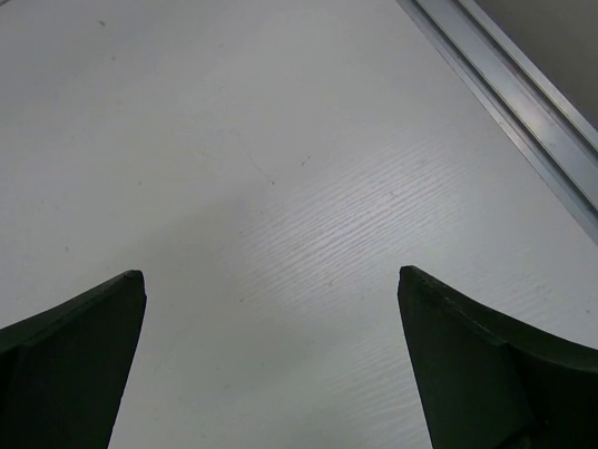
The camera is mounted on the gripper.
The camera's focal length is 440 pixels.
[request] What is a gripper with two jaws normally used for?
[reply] It is normally used for grasping, holding and moving objects.
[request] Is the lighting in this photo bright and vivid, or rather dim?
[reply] It is rather dim and greyish, with a soft sheen of light on the pale surface.
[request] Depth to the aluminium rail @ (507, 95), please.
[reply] about 36.3cm
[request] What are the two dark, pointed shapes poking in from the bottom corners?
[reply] They look like the fingers of the gripper that the camera is mounted on.
